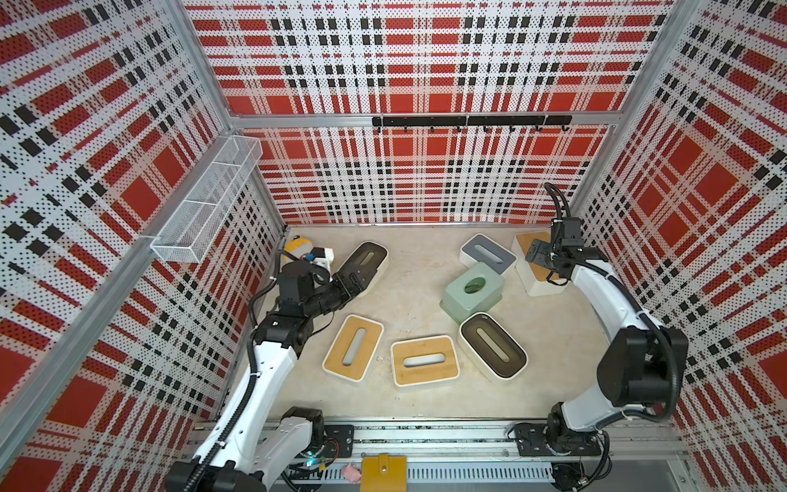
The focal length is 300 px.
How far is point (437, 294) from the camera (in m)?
1.023
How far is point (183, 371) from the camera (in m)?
0.741
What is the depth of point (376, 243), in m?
1.088
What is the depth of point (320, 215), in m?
1.254
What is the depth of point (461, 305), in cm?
89.5
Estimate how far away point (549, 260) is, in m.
0.737
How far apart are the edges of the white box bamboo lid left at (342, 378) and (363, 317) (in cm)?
17.6
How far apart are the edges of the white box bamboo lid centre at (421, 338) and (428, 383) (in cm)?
12.1
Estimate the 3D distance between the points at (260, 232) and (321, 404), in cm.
67.4
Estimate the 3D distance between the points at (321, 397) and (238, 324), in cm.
39.1
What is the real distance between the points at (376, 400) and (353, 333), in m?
0.192
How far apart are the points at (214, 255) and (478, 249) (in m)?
0.845
